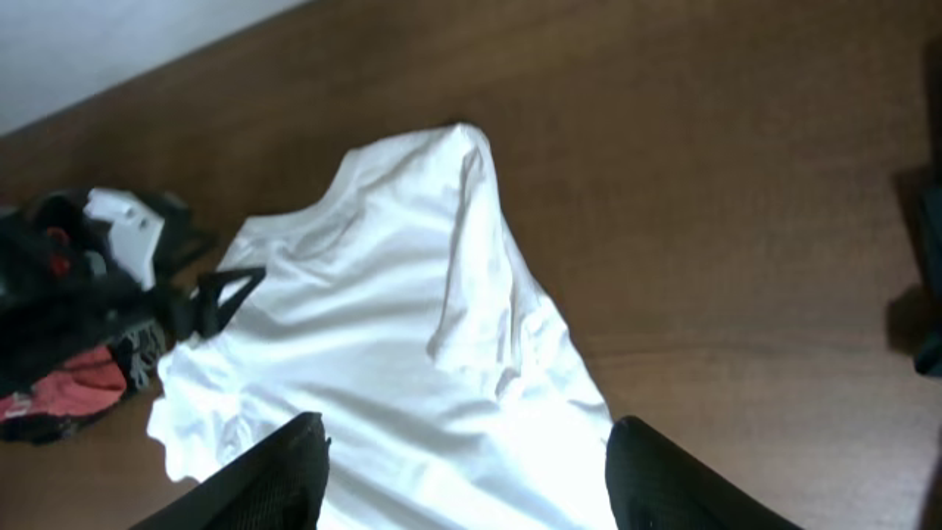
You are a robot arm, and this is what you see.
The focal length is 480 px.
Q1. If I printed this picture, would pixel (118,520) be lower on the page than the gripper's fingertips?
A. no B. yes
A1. B. yes

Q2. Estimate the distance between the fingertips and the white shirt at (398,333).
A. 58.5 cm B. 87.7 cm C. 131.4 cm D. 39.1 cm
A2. D. 39.1 cm

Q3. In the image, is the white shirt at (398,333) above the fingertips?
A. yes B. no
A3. A. yes

